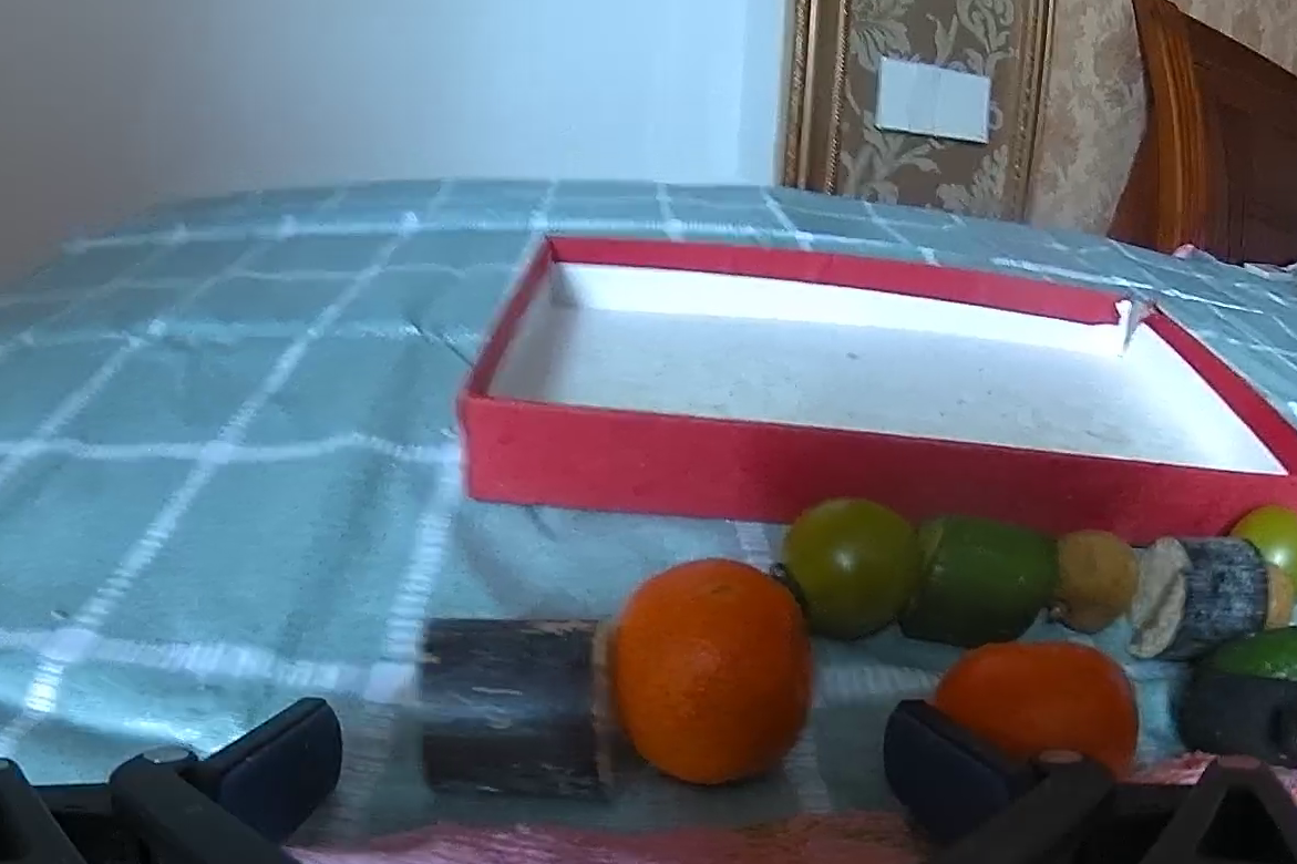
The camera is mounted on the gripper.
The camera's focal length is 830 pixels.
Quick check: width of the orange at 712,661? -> 0.038m
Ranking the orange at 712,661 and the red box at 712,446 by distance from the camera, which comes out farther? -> The red box
